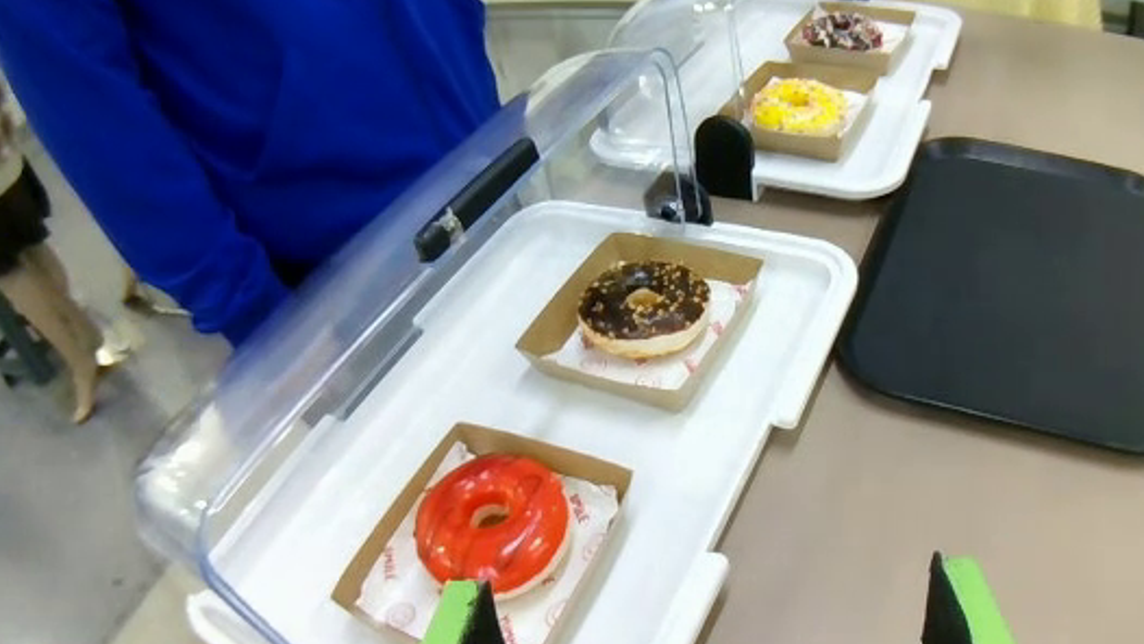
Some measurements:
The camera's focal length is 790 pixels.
If the two objects were slid sideways until they lined up along the camera's line of sight, which would block the other from view, the red donut seen at (494, 521) or the yellow donut seen at (794, 107)? Answer: The red donut.
Which way should the camera pan to bring the black tray seen at (1027, 299) to the centre of the view, left or right? Answer: Right.
Gust hitting the black tray seen at (1027, 299) on its outward-facing side: would it move left or right in the photo? Answer: Left.
Is a rightward move in the image the correct choice for getting from the red donut seen at (494, 521) to the yellow donut seen at (794, 107)? Answer: Yes.
